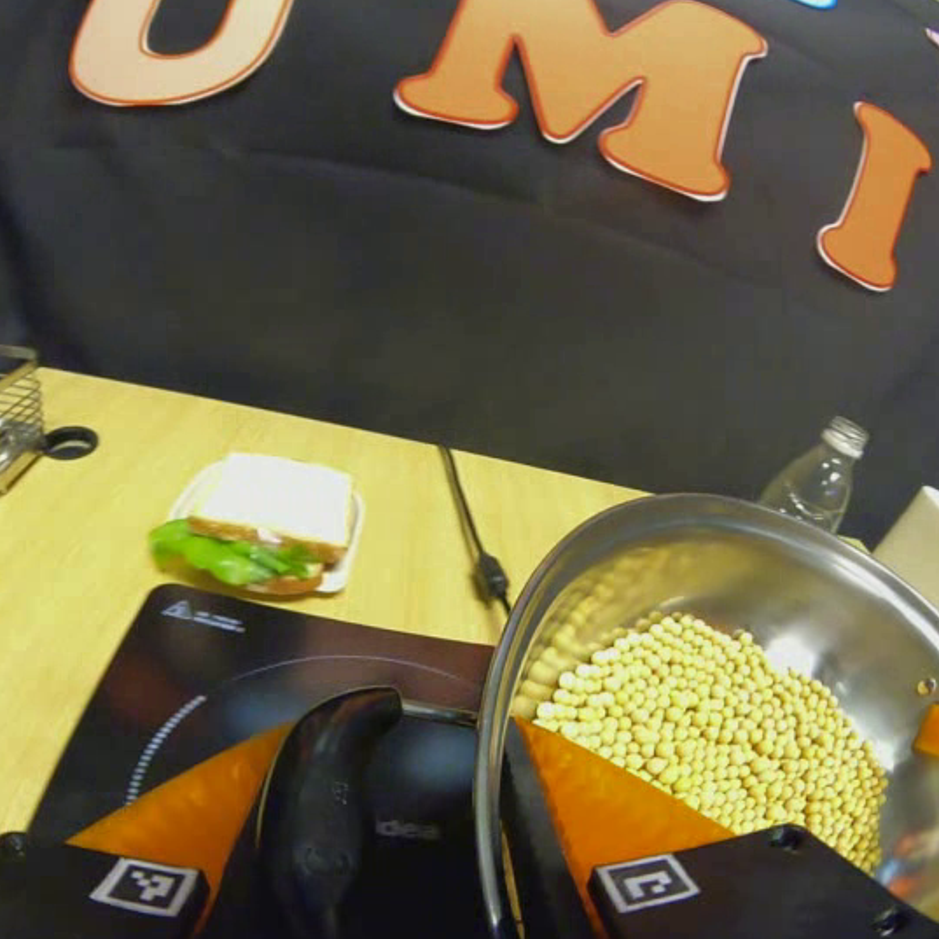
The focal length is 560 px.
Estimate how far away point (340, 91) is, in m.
0.442
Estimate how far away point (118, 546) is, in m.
0.370
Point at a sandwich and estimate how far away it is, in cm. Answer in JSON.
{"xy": [261, 534], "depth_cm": 36.1}
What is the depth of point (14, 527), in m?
0.354
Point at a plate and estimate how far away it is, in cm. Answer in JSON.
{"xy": [340, 572], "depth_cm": 38.4}
